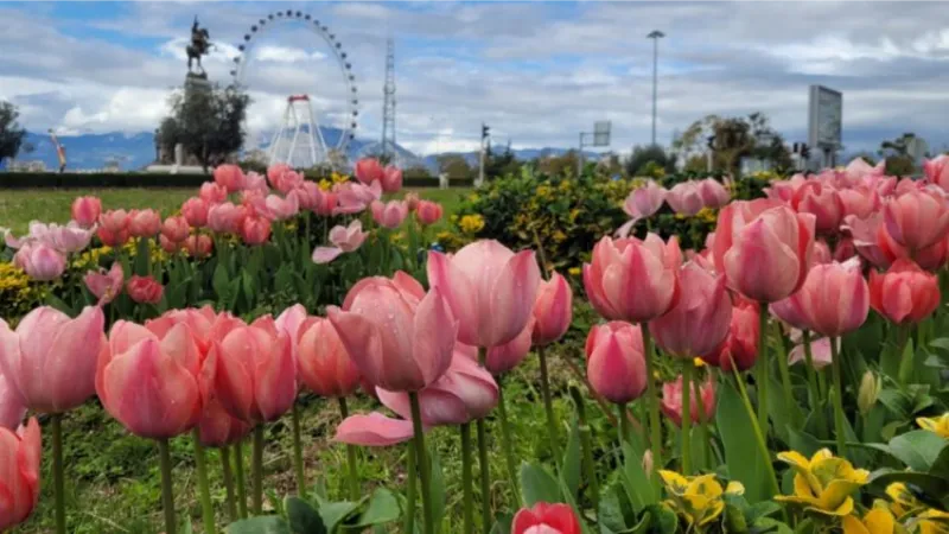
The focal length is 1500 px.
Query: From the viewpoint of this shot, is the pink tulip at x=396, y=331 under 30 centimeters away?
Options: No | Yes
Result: No
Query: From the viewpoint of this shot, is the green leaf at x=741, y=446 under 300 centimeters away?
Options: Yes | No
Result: Yes
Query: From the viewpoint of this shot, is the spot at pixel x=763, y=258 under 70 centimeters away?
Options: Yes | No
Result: No
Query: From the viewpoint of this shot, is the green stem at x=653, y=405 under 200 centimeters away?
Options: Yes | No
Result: Yes
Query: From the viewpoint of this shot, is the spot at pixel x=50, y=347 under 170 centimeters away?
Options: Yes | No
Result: Yes
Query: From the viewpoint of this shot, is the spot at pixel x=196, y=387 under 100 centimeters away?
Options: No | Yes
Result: Yes
